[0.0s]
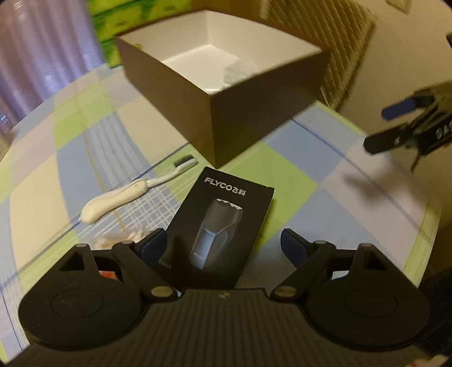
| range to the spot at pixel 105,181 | 0.27 metres |
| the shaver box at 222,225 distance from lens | 0.19 metres |
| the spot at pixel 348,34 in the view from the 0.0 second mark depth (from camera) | 0.49 metres |
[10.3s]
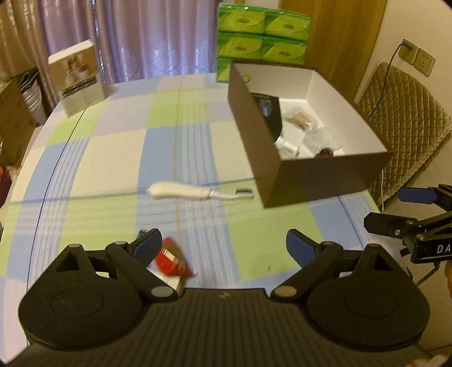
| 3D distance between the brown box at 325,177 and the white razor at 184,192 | 0.23 metres |
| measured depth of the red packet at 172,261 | 0.25 metres |
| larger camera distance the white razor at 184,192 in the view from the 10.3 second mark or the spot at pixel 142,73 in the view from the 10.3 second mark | The spot at pixel 142,73 in the view from the 10.3 second mark |
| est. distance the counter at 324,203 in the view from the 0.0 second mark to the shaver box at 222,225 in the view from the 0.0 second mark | 0.14 metres |
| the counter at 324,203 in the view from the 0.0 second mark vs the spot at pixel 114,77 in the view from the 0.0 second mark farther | The spot at pixel 114,77 in the view from the 0.0 second mark |
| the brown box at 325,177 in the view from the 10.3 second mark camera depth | 0.30 metres |
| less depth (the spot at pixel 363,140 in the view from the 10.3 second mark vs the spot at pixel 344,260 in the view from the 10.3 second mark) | The spot at pixel 344,260 in the view from the 10.3 second mark |
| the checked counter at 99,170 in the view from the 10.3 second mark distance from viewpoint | 0.37 metres |
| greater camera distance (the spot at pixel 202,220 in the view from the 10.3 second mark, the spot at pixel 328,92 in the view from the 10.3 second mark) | The spot at pixel 328,92 in the view from the 10.3 second mark |
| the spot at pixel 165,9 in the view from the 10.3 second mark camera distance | 0.98 metres |
